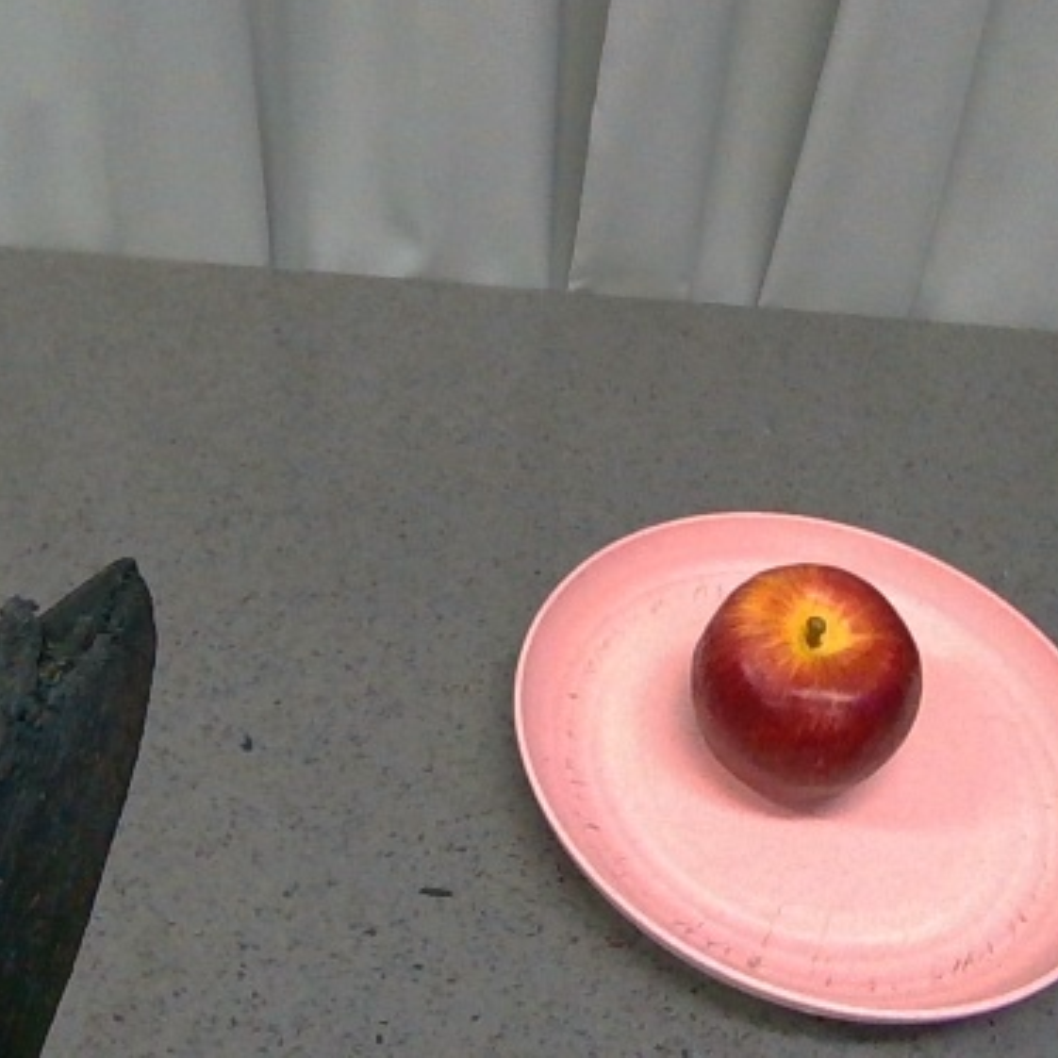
Which way should the wrist camera pan, right or left, to bring the apple to the middle of the image?
Answer:
right
If the apple were pushed directly away from the centre of the photo, which way would it move in the image, right or left?
Answer:
right
